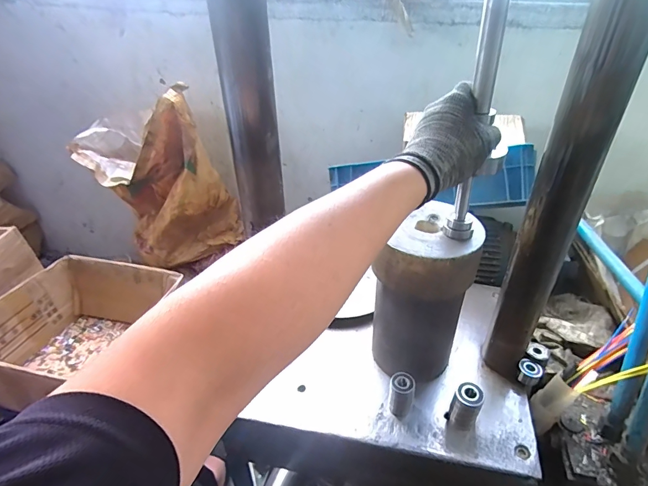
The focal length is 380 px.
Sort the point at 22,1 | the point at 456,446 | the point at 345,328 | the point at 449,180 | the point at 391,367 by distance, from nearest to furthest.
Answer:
the point at 449,180
the point at 456,446
the point at 391,367
the point at 345,328
the point at 22,1

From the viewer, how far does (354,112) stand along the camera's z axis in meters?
1.088

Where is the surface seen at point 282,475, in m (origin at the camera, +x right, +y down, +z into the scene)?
(-0.089, 0.519, 0.870)

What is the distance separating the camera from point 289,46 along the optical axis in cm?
101.0

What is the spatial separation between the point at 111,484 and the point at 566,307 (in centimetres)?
98.7

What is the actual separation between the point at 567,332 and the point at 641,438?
0.241m

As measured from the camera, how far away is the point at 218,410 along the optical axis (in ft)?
0.771

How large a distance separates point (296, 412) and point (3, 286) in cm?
74.4

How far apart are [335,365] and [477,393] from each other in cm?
23.7

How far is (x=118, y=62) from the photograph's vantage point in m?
1.214

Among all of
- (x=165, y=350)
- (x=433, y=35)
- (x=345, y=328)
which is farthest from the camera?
(x=433, y=35)

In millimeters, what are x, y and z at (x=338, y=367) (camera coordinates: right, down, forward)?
(28, 211, 651)

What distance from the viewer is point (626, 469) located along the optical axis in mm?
541

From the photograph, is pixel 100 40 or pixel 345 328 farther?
pixel 100 40

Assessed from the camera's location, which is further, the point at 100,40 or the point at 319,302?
the point at 100,40

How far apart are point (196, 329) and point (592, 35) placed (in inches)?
17.07

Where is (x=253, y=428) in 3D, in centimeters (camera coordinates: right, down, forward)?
(-11.1, 29.8, 62.7)

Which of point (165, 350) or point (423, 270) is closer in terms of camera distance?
point (165, 350)

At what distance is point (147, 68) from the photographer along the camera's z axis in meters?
1.160

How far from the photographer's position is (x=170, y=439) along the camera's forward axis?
0.206 meters

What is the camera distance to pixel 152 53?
1147 mm

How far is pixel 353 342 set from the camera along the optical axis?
0.682 meters

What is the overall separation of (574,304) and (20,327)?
1248mm
